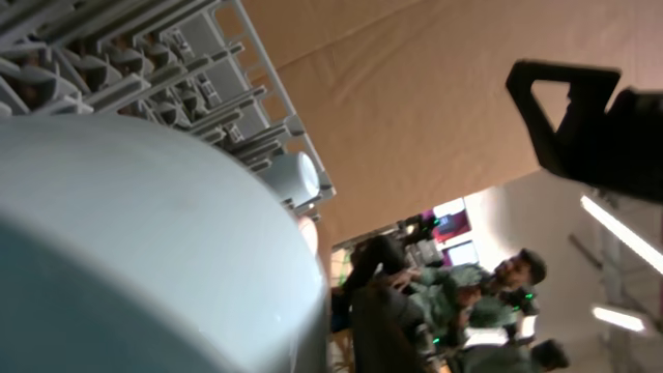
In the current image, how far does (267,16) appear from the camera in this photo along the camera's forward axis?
570 millimetres

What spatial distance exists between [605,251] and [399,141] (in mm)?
4218

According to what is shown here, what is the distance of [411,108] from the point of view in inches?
25.38

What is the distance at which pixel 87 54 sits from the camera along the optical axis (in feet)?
0.86

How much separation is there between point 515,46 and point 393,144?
273 mm

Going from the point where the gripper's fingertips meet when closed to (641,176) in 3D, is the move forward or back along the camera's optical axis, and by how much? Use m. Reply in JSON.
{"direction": "forward", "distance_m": 0.082}

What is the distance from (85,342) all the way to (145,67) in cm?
31.9

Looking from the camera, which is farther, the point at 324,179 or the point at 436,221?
the point at 436,221

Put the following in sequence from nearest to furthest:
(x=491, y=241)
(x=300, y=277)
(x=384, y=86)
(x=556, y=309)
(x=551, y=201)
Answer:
(x=300, y=277), (x=384, y=86), (x=551, y=201), (x=491, y=241), (x=556, y=309)

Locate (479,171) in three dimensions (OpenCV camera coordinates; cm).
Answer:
(30.6, -3.2, 70.8)

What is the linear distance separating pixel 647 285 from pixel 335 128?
4509mm

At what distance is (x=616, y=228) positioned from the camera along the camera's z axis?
3.40 meters

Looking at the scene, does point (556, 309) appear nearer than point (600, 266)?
No

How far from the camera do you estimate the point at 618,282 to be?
12.127ft

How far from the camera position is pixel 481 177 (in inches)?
28.15

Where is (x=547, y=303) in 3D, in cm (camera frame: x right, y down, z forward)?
(269.8, 147.1, 421.6)

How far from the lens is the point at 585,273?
3987 millimetres

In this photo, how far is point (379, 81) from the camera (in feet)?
2.04

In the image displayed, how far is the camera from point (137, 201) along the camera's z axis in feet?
0.22

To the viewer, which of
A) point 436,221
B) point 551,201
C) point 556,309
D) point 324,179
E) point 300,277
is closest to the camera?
point 300,277

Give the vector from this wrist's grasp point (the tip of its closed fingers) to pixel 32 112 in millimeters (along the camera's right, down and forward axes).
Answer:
(-180, -78, 105)

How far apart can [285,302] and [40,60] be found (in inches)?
10.42

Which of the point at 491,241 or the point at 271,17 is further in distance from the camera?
the point at 491,241

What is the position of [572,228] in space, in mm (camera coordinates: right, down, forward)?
(2662, 466, 3726)

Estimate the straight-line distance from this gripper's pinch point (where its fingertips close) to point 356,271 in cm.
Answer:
199.5

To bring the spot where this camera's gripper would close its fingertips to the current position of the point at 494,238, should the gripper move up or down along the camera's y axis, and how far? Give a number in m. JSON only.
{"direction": "down", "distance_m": 0.560}
